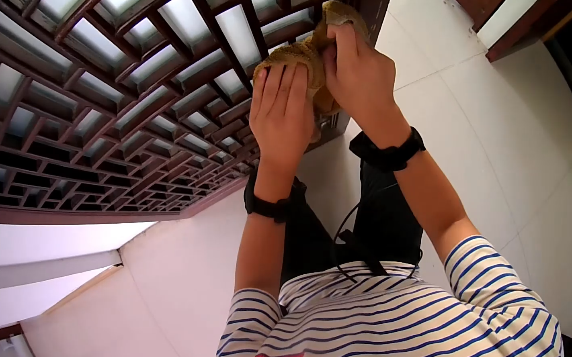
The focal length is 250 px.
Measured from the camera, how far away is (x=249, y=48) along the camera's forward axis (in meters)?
0.278

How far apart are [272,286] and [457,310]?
26.6 cm

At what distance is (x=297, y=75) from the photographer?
27.1 centimetres

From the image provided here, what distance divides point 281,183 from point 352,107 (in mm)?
140

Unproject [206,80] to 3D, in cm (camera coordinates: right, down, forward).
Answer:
(-9.5, -11.3, 26.3)

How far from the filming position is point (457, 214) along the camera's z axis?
29.6 cm

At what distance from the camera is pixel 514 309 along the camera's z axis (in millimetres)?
141

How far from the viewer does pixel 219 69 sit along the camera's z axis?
25.7 centimetres

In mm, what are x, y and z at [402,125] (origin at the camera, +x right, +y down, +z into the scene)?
(142, -66, 276)

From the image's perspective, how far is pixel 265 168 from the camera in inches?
13.37

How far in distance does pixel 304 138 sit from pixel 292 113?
4.2 centimetres

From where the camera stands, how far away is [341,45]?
22.7cm

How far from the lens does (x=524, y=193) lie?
702mm

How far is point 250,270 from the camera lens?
14.02 inches

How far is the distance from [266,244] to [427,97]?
2.826ft

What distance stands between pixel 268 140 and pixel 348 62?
138 mm

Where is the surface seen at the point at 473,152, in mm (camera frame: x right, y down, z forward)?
(732, -103, 765)

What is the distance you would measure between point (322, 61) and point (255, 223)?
238mm
